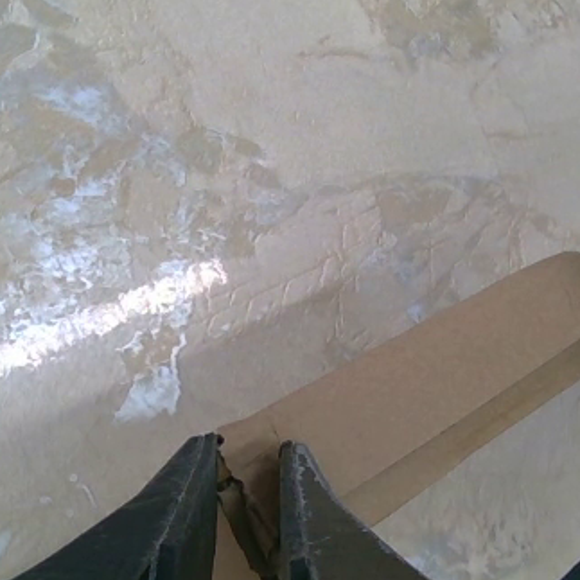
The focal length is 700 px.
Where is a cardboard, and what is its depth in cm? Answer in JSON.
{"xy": [392, 419], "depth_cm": 16.1}
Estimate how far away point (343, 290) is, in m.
0.266
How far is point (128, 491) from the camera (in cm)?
21.5
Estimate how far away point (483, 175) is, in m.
0.312
